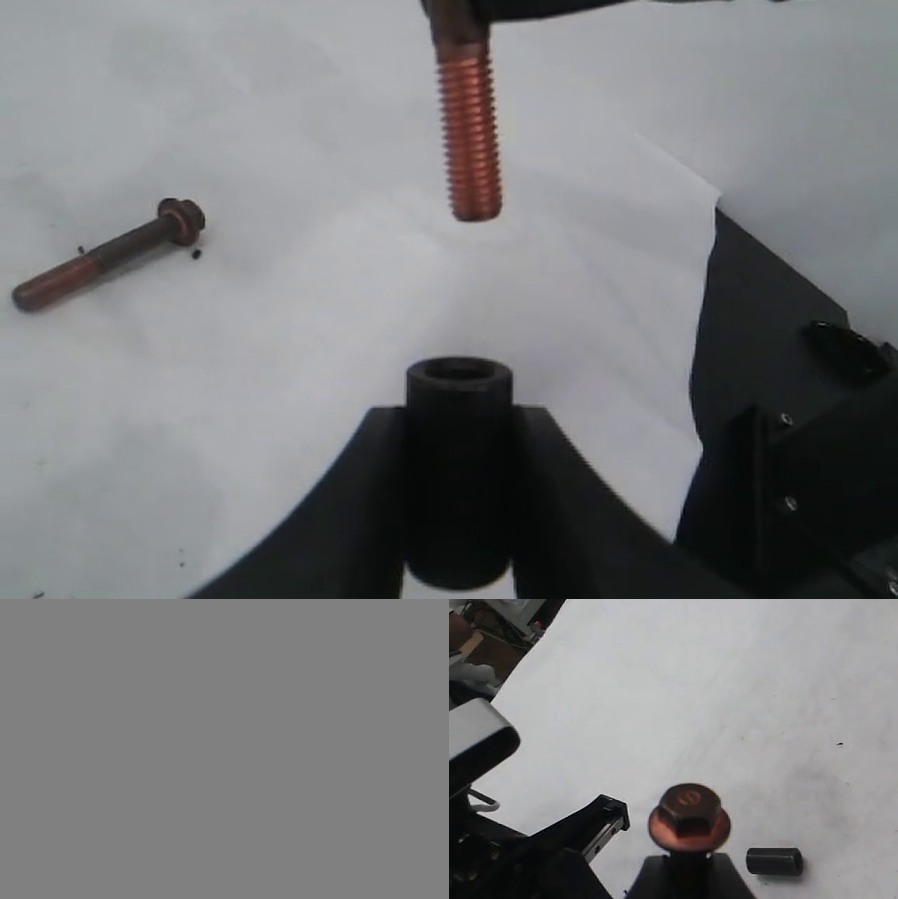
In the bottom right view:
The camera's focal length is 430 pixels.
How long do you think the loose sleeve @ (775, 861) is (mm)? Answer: 37 mm
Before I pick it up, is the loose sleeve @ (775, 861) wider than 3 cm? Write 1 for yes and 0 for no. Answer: 0
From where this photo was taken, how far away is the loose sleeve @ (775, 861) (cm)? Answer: 28 cm
